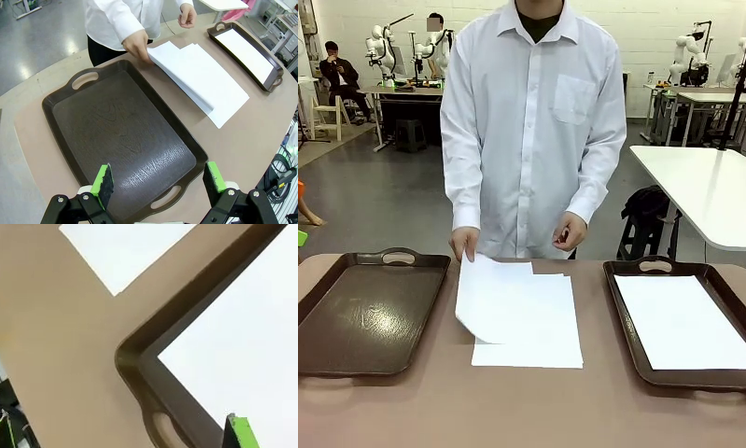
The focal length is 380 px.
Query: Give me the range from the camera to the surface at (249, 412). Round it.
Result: 43 cm
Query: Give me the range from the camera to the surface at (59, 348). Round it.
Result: 57 cm
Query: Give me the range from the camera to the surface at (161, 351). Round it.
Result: 50 cm
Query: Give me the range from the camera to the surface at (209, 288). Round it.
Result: 50 cm
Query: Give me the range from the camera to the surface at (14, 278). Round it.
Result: 67 cm
